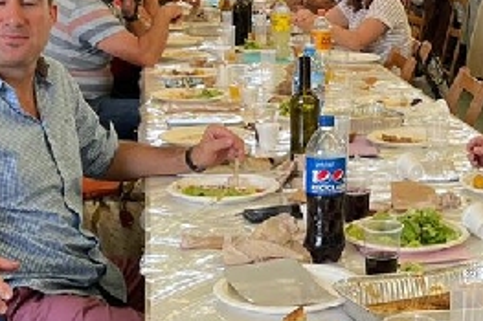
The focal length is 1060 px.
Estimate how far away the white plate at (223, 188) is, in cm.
277.5
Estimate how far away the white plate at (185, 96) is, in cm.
408.2
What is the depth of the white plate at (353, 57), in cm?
537.1
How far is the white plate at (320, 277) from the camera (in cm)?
196.5
